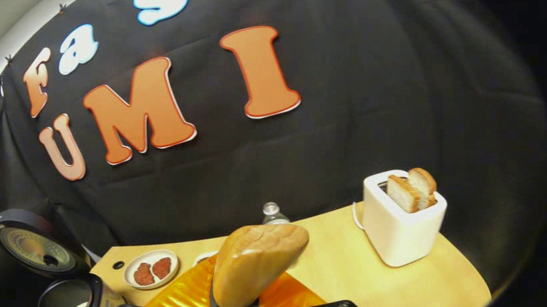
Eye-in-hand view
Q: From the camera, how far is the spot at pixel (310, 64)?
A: 0.576 m.
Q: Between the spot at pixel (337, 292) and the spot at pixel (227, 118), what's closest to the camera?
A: The spot at pixel (337, 292).
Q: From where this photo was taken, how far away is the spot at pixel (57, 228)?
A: 0.628 m.
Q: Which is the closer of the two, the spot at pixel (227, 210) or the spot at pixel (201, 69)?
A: The spot at pixel (201, 69).
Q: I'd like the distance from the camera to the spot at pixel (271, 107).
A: 0.602 m.
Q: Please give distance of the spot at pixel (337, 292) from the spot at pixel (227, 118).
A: 0.577 m.
